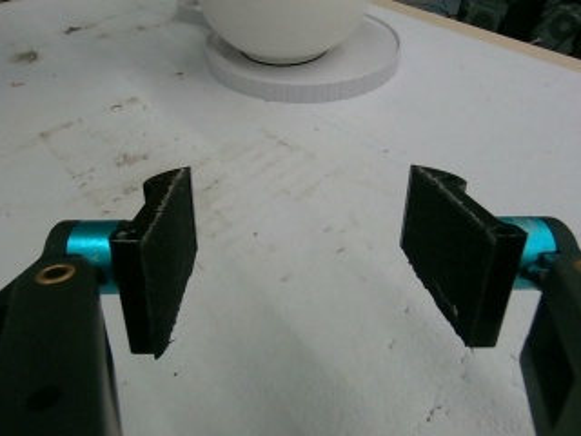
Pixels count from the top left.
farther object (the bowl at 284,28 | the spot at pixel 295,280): The bowl at 284,28
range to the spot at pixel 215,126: 27.3 cm
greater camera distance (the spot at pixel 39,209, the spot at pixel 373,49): The spot at pixel 373,49
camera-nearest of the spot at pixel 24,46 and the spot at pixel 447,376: The spot at pixel 447,376
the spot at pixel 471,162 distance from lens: 24.7 cm
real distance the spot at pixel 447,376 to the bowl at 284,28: 23.2 cm
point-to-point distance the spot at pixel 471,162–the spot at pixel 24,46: 41.5 cm
